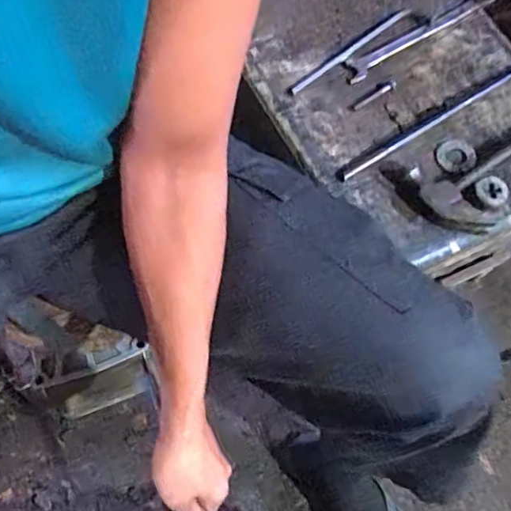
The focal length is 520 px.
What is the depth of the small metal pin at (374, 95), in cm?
62.2
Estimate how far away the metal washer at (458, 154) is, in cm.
60.0
